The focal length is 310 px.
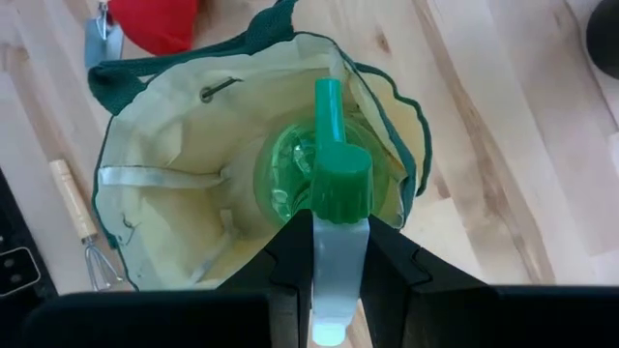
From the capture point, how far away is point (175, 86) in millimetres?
181

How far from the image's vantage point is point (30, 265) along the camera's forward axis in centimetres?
35.2

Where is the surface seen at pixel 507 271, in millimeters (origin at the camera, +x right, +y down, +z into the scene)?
(184, 91, 288)

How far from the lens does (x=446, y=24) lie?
277 millimetres

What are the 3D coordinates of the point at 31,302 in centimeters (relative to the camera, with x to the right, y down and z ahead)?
(-32.5, 15.4, 36.8)

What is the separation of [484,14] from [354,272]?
28.4 centimetres

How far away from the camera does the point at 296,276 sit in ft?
0.207

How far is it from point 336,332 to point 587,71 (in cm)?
30.7

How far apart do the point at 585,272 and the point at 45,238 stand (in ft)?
1.839

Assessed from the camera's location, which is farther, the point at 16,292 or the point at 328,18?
the point at 16,292

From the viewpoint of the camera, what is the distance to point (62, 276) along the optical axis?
36.6 cm

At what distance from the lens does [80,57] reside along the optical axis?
1.108ft

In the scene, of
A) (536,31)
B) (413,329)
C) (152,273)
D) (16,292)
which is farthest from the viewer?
(16,292)

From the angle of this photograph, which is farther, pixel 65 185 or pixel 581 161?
pixel 65 185

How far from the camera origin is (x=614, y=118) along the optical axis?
0.861 ft

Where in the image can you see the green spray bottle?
[305,179]

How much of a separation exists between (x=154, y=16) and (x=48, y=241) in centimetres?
28.9

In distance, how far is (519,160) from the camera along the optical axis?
0.277 m
